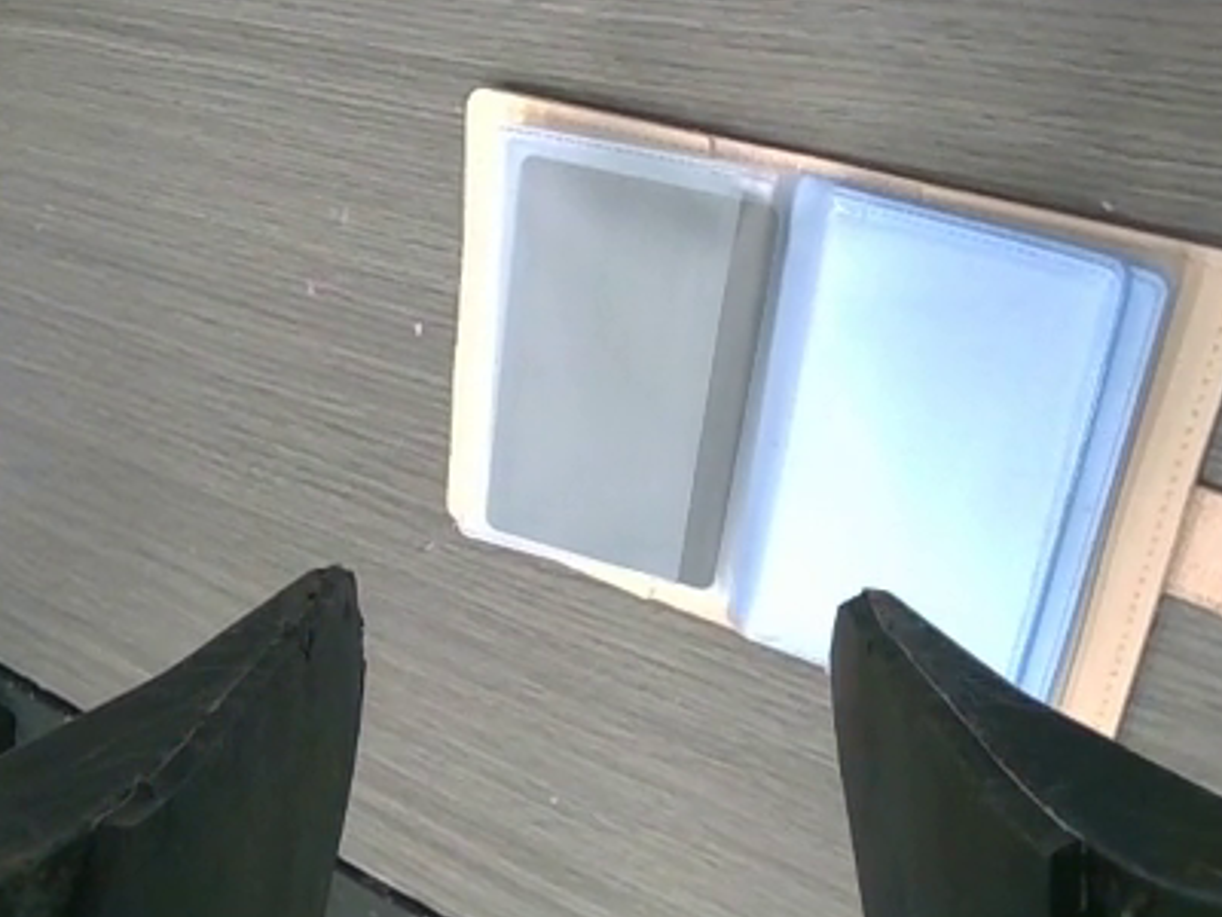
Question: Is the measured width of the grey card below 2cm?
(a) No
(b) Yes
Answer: a

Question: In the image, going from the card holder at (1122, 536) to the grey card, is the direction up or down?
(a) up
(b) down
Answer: a

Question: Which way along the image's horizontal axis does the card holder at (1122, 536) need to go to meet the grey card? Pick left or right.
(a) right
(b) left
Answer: b

